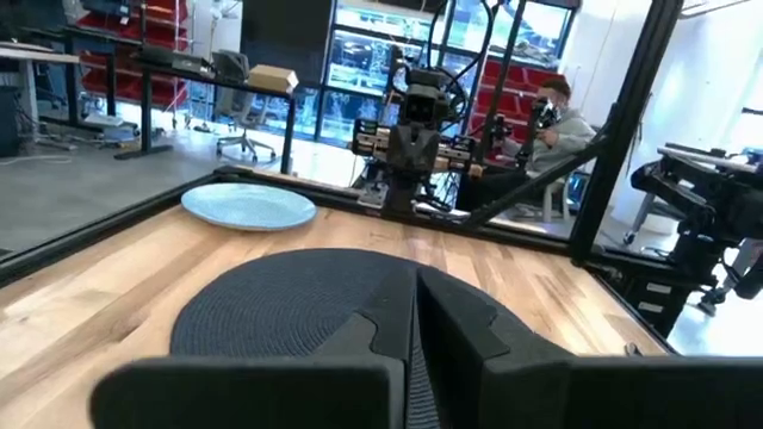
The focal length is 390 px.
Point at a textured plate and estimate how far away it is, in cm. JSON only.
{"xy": [250, 207], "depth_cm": 66.6}
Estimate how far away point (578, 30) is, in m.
3.700
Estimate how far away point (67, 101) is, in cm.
347.6
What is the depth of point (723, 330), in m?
2.122
